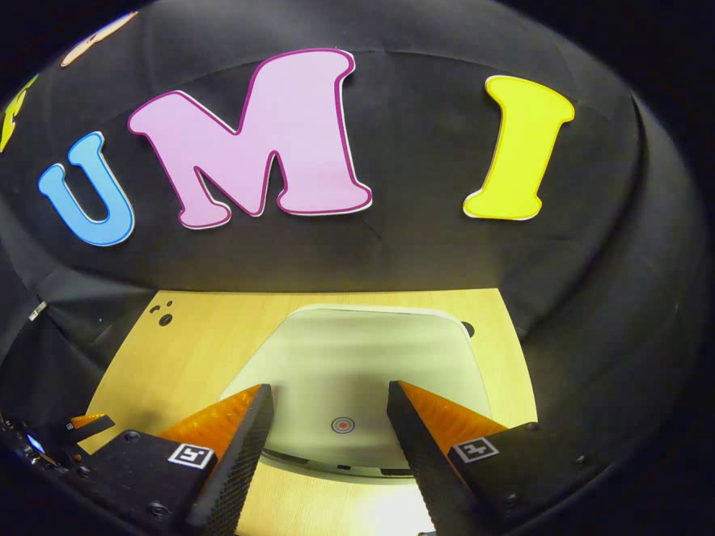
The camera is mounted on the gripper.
Operator: I want to know how far the surface at <399, 234> is from the camera. (Unit: millimeters)
Robot: 451 mm.
Operator: Okay, the surface at <255, 416> versus the surface at <210, 259>: which one's closer to the camera?
Robot: The surface at <255, 416>.
Operator: So how far away from us is the surface at <450, 281> in this picture (millimeters)?
Robot: 599 mm.
